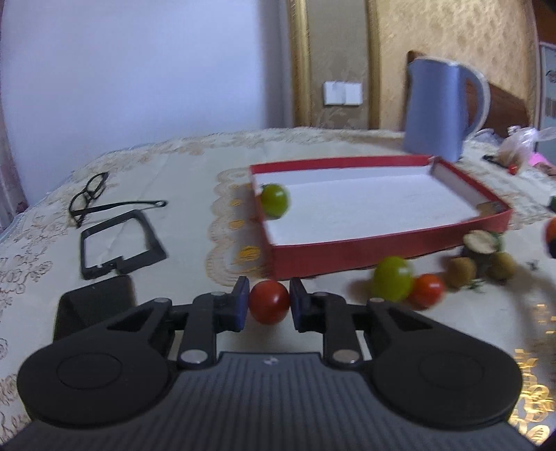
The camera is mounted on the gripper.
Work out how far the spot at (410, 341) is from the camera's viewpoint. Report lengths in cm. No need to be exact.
That's 6 centimetres.
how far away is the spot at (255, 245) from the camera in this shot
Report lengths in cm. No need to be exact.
Its depth is about 24 centimetres.
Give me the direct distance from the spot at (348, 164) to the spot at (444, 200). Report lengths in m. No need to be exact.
My estimate is 0.15 metres.
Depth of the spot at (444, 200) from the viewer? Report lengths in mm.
Estimated at 306 millimetres.
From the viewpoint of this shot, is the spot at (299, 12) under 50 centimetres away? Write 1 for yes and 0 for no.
0
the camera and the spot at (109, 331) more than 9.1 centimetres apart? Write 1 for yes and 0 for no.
0
